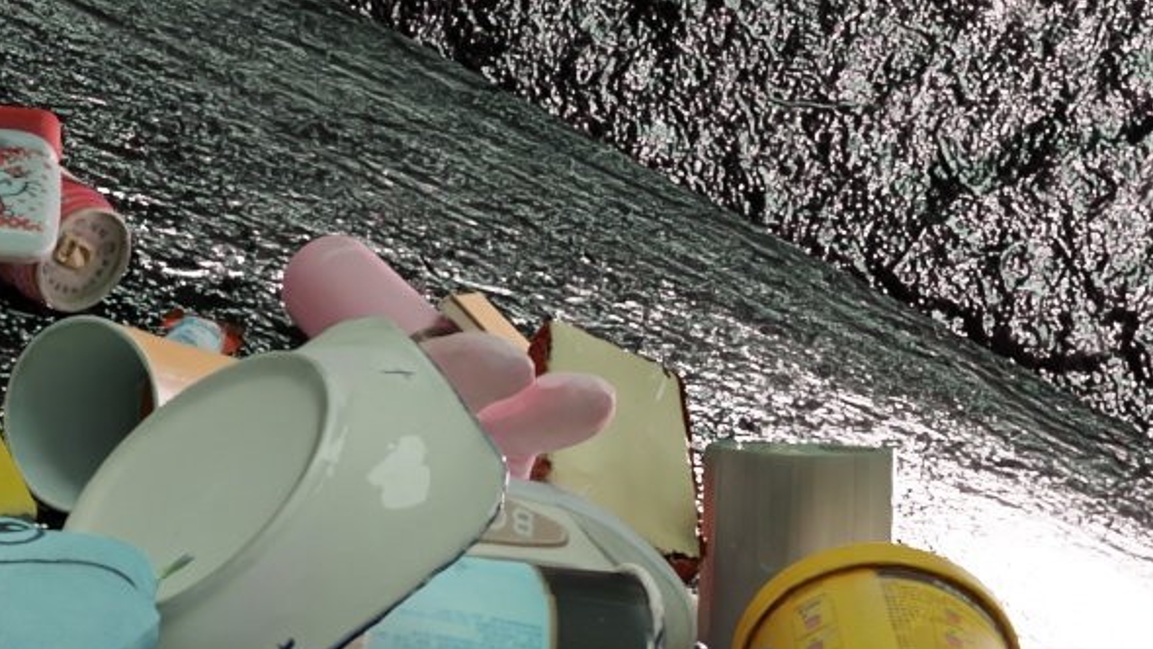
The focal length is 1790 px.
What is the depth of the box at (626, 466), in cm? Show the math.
Edges: (544, 324), (693, 578)
Actual size: about 14.4 cm
Size in pixels = sqrt((693 - 544)^2 + (578 - 324)^2) = 294 px
Depth = focal length * actual size / size in pixels = 1790 * 14.4 / 294 = 87.7 cm
